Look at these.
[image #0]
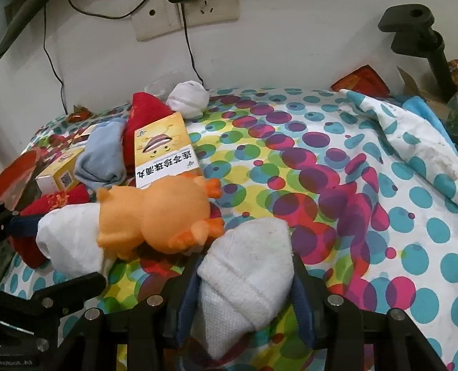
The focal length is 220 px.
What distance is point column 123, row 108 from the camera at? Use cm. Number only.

36.6

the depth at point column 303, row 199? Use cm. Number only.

15.3

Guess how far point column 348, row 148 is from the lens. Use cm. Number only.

18.4

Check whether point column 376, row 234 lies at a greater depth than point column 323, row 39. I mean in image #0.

No.

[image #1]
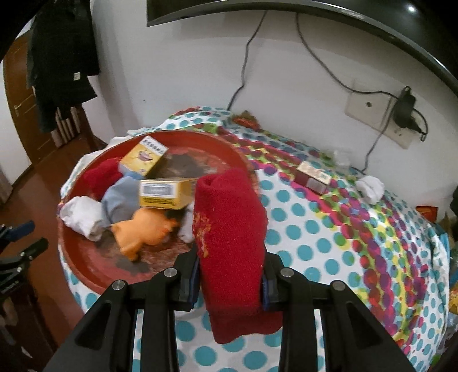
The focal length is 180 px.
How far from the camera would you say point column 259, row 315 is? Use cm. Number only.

7.7

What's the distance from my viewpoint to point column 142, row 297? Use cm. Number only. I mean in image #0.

12.0

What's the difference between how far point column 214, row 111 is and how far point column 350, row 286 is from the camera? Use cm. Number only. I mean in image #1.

25.8

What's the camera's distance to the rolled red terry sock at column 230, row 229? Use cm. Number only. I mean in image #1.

8.0

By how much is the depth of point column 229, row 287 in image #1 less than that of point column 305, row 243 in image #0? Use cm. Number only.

5.2

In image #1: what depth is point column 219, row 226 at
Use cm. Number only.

8.0

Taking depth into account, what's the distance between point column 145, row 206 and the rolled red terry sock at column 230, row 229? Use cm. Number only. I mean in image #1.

13.7

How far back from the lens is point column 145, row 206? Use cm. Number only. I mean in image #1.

18.1

